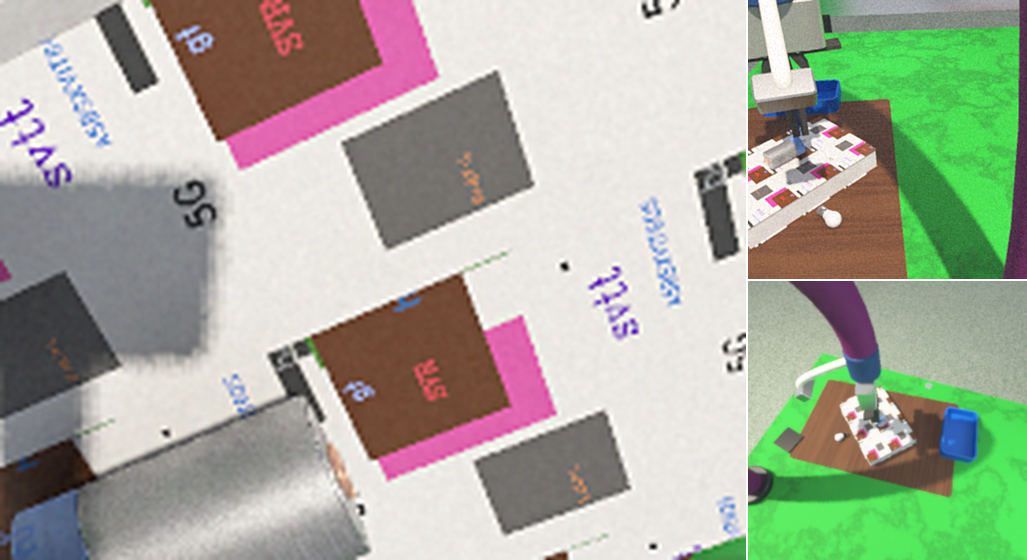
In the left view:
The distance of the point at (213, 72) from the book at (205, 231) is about 1 inch.
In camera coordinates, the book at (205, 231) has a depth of 7 inches.
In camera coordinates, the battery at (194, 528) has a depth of 7 inches.
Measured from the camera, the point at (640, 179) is 7 inches away.
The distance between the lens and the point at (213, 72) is 6 inches.
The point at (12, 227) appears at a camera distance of 7 inches.
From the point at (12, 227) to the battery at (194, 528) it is 2 inches.
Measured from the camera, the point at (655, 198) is 8 inches away.
